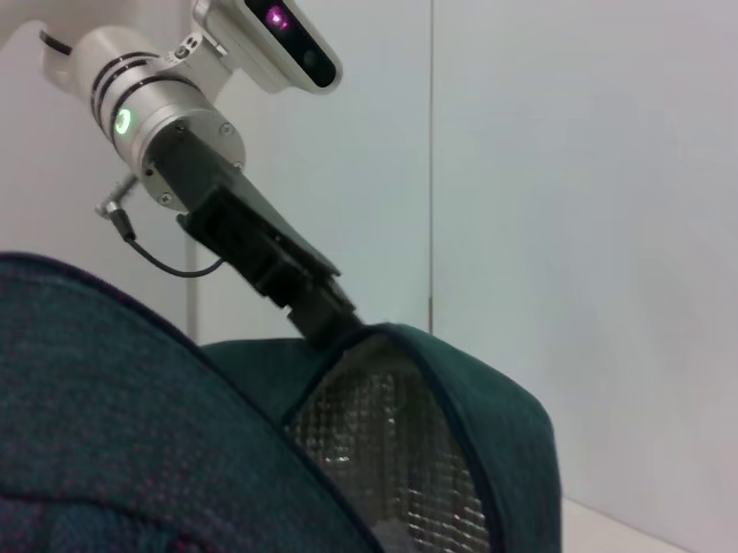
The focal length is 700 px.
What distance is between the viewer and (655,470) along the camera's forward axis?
49.1 centimetres

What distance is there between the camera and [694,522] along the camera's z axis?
473 millimetres

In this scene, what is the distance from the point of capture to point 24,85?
1189 millimetres

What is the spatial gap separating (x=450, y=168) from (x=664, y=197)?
212mm

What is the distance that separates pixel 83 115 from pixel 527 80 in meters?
0.930

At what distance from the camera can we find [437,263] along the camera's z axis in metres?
0.653

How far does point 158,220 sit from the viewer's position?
128.7 cm

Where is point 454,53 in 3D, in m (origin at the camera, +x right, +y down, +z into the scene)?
(0.069, -0.199, 0.618)

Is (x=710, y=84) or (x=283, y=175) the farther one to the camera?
(x=283, y=175)

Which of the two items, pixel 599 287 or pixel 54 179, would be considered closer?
pixel 599 287

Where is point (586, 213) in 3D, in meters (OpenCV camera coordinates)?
(0.154, -0.048, 0.515)

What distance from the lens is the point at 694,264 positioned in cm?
45.3

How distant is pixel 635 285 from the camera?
487 millimetres

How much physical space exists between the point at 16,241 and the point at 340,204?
72.2cm

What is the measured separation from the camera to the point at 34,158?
3.962 ft

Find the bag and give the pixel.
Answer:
(117, 403)

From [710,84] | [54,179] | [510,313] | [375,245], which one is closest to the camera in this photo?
[710,84]

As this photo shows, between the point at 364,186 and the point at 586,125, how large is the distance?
285 mm
